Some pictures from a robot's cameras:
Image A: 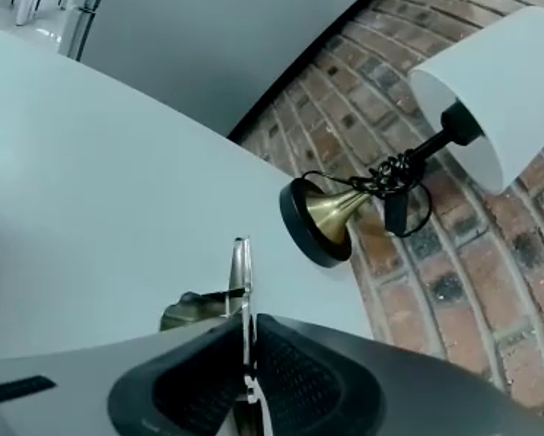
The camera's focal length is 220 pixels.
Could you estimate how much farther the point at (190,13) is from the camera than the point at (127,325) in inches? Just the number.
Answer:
10.3
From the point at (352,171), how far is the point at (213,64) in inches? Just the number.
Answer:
17.2
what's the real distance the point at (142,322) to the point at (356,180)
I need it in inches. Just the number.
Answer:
10.4
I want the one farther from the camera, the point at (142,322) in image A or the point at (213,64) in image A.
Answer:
point at (213,64) in image A
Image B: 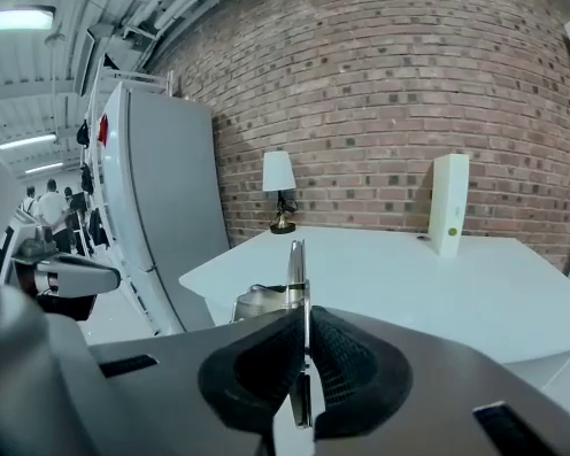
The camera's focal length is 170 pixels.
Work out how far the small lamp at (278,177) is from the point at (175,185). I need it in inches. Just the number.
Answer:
21.3
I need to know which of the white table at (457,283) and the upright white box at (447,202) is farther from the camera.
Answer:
upright white box
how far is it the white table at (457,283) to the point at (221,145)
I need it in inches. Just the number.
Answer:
52.5
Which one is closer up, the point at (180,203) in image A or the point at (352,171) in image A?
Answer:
point at (180,203) in image A
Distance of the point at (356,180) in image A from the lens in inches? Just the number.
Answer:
10.5
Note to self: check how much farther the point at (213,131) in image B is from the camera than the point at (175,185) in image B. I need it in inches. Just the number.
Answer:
9.3
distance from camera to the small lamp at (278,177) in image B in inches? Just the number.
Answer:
29.8
